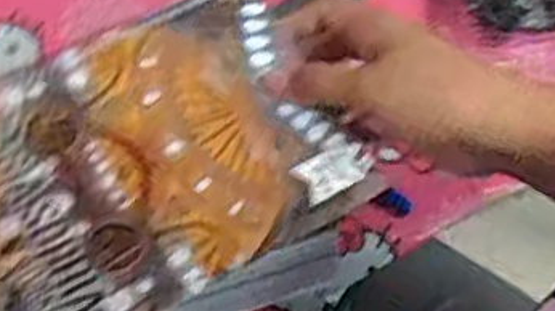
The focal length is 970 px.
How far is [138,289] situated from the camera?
1.506 ft

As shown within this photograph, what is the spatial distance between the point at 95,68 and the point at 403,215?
0.761 feet

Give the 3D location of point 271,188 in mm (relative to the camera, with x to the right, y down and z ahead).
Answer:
(-3, 17, 489)

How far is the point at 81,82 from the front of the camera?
0.498m

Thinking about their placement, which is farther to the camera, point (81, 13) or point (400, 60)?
point (81, 13)

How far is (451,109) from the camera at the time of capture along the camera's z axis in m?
0.469

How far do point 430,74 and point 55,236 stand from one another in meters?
0.198

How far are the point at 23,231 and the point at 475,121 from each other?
0.225 meters

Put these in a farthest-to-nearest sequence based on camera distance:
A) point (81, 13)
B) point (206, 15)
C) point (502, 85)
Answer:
point (81, 13) > point (206, 15) > point (502, 85)

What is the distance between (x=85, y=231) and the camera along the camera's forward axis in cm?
47.0

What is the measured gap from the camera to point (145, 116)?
49.5 cm

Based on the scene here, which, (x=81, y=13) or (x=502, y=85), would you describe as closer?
(x=502, y=85)

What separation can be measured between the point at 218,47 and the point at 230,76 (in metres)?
0.017

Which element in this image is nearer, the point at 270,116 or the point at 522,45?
the point at 270,116

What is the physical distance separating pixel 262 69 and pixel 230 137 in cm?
4.4

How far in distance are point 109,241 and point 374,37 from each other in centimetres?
16.9

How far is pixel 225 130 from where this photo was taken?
499 millimetres

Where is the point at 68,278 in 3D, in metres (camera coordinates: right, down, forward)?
(-0.101, 0.059, 0.460)

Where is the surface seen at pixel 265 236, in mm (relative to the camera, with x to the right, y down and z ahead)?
(-6, 40, 479)

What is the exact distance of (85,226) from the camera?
1.546ft

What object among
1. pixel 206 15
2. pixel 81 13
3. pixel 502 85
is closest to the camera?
pixel 502 85

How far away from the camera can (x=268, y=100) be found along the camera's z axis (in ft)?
1.668

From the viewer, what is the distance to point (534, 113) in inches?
18.06
